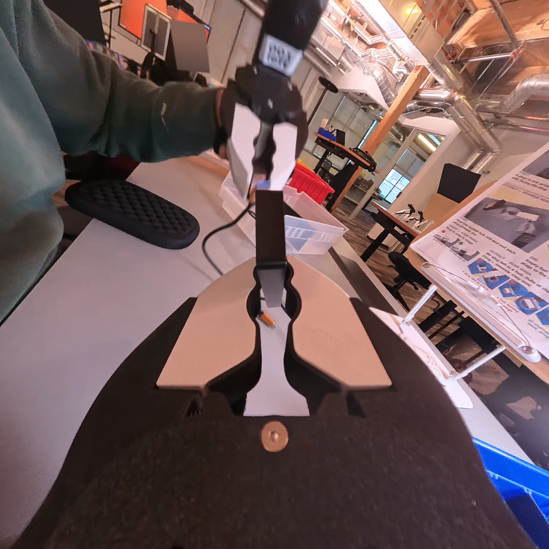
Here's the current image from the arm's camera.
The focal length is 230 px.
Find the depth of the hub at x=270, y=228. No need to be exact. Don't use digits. ten centimetres
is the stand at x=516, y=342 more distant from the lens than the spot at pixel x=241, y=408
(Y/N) Y
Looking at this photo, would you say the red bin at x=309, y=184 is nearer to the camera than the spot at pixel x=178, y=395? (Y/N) N
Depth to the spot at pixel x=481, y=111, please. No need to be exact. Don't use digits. three hundred sixty-seven centimetres
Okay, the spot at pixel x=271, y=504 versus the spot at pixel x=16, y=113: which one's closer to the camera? the spot at pixel x=271, y=504
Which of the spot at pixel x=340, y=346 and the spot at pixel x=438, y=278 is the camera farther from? the spot at pixel x=438, y=278
